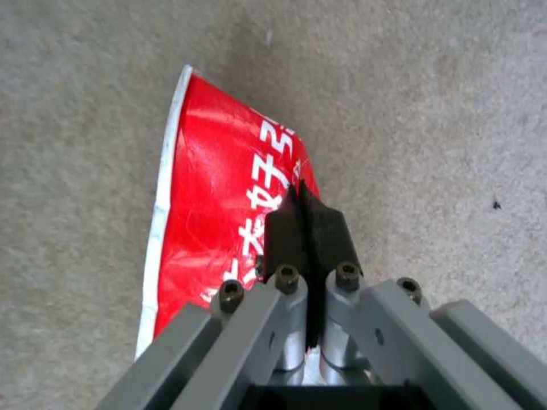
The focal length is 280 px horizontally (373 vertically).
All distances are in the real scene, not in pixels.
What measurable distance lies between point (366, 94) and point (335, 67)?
0.02 meters

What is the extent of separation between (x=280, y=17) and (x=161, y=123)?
3.15 inches

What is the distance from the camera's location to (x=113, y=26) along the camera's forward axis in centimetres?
14.1

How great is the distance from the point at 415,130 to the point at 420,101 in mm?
14

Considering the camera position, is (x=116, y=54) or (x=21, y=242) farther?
(x=21, y=242)

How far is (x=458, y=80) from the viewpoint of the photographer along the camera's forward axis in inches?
6.92

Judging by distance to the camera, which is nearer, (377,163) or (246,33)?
(246,33)

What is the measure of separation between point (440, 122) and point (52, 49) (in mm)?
229

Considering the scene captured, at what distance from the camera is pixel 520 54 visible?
0.17m

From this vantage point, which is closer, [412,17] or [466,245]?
[412,17]

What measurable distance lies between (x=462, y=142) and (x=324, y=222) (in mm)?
139

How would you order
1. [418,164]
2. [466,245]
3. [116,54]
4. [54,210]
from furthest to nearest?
[466,245] > [418,164] > [54,210] > [116,54]

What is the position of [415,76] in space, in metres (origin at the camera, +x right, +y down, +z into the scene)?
(0.087, -0.060, 0.171)

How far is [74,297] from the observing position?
18.8 centimetres

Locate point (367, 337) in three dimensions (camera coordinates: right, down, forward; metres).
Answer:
(0.028, 0.029, 0.081)

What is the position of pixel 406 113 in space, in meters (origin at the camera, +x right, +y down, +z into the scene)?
(0.086, -0.045, 0.179)

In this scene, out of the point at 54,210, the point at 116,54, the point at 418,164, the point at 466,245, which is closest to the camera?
the point at 116,54

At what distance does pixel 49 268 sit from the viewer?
179 millimetres

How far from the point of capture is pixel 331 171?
0.18 metres

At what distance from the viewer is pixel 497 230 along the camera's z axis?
0.720 ft

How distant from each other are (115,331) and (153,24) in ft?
0.52

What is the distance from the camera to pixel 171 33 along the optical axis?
0.15 meters

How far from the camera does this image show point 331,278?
94 millimetres
